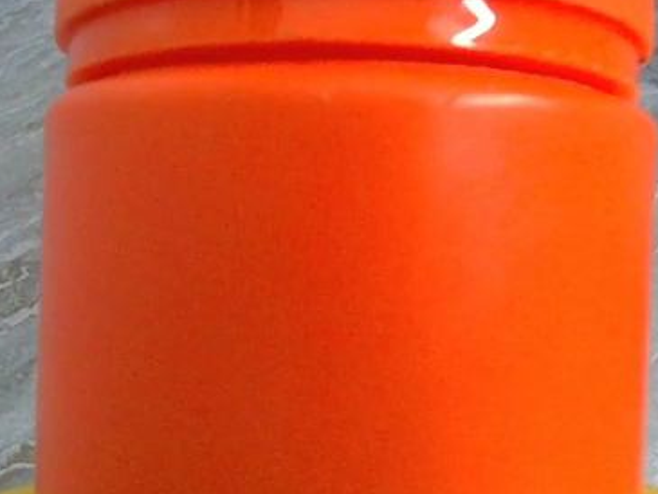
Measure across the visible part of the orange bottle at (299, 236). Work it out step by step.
Actual size ≈ 4.5 cm
Opposite edges: (46, 229), (650, 247)
Apparent size = √((650 - 46)² + (247 - 229)²) = 604 px
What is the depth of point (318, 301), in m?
0.043
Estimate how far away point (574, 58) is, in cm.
4.8
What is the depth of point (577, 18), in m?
0.048
